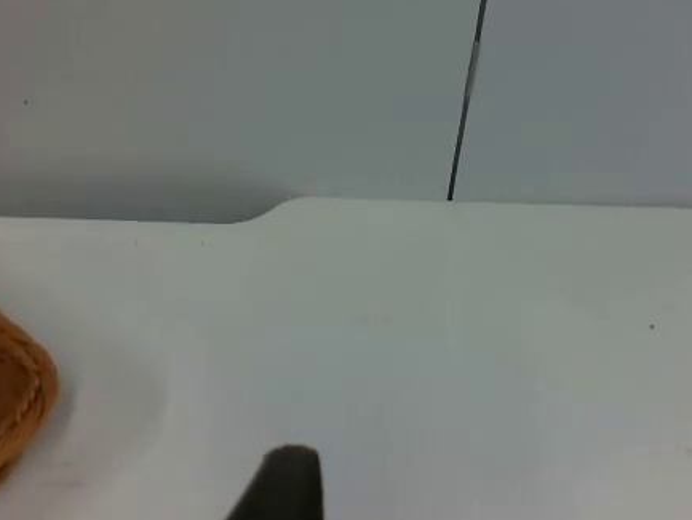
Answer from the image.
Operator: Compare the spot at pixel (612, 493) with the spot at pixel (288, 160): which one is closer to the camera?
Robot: the spot at pixel (612, 493)
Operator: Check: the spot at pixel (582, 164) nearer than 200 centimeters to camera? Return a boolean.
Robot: true
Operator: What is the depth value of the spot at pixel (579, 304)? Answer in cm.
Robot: 67.7 centimeters
